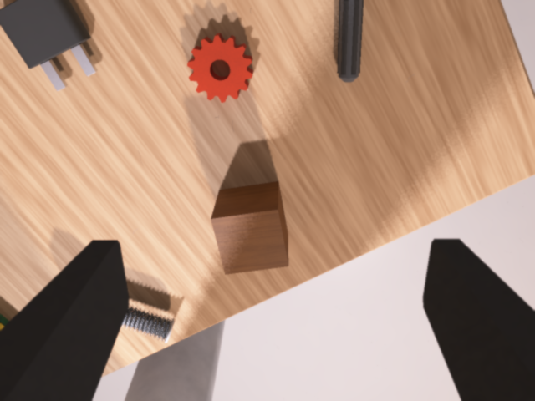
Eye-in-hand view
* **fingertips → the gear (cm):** 21.0
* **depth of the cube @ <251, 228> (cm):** 29.0
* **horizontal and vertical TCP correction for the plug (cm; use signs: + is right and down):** -12.9, -2.3
